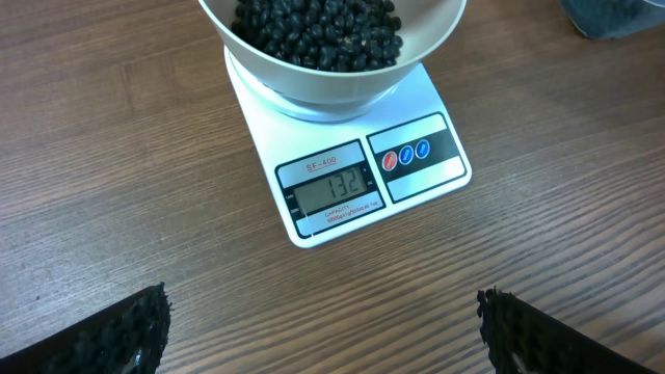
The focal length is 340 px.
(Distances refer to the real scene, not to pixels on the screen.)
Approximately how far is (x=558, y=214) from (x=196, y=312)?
11.60 inches

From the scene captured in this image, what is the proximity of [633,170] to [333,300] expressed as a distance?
295 mm

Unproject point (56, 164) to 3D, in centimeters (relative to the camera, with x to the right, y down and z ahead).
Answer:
(-20.3, -1.7, 24.5)

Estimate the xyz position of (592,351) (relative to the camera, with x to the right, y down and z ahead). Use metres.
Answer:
(0.049, 0.031, 0.062)

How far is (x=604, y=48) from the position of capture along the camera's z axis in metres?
0.34

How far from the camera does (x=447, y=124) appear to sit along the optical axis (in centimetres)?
26.8

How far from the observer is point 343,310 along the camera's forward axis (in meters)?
0.24

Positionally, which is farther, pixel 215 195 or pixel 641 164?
pixel 641 164

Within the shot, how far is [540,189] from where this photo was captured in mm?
286

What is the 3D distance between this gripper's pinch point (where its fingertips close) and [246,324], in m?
0.16

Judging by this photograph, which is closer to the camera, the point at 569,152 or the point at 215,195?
the point at 215,195

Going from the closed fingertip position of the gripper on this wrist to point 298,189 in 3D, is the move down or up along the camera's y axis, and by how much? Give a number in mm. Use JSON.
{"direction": "up", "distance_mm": 33}

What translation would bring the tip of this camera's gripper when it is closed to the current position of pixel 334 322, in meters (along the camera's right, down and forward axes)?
(0.001, 0.061, 0.143)

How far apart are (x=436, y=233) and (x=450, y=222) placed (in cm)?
1.5

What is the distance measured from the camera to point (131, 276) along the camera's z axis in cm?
23.0

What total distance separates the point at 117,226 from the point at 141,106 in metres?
0.10

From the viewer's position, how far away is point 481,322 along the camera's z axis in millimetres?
250

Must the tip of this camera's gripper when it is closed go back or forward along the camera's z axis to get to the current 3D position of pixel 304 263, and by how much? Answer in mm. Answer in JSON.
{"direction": "forward", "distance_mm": 152}

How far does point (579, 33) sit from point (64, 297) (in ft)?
1.65

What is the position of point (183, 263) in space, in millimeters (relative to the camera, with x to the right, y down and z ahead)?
(-106, 53, 237)

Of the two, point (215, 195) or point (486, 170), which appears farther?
point (486, 170)

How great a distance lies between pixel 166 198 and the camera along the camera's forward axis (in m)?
0.25

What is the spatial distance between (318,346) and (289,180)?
0.385ft

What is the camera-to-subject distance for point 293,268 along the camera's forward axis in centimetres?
24.5

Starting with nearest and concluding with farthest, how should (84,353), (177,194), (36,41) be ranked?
(84,353), (177,194), (36,41)

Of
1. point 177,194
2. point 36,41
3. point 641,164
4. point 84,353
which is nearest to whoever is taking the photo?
point 84,353

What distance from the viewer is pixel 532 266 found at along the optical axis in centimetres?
26.7
